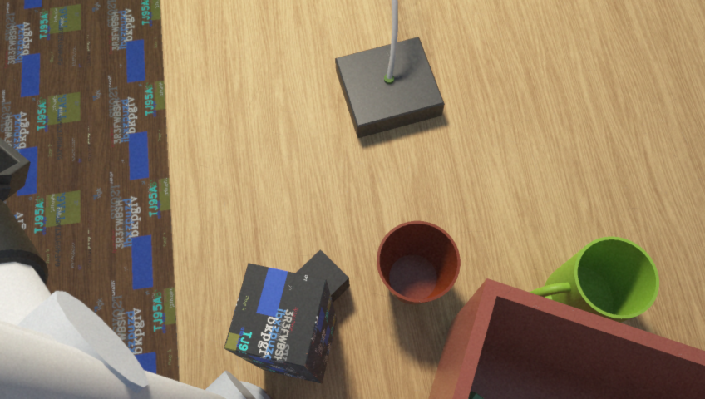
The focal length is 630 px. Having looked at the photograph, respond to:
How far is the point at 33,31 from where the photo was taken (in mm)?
1833

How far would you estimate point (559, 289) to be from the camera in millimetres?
618

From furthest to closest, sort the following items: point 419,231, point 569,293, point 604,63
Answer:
1. point 604,63
2. point 419,231
3. point 569,293

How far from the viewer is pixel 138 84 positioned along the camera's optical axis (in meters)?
1.766

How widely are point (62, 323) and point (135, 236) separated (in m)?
1.375

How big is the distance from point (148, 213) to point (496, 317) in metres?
1.258

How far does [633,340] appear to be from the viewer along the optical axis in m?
0.483

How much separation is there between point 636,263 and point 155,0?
163.8cm

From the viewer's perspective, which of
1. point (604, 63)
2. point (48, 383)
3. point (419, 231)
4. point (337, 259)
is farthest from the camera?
point (604, 63)

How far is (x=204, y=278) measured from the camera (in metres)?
0.731

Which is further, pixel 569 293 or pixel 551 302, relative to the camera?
pixel 569 293

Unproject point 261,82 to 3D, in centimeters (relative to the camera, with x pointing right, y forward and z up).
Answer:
(-11.8, 81.6, 15.1)

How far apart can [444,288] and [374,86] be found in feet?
0.875

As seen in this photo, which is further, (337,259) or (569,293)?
(337,259)

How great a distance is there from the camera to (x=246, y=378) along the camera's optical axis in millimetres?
692

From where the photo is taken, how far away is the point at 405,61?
2.570 ft

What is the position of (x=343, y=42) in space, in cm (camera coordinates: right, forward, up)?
(-1.2, 83.4, 20.7)

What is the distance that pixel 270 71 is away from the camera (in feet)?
2.697

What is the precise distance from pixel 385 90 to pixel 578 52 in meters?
0.266

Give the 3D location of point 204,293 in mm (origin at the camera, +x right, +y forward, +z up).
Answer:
(-170, 725, -107)

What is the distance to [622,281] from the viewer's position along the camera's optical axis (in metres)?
0.679

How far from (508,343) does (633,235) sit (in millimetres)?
214
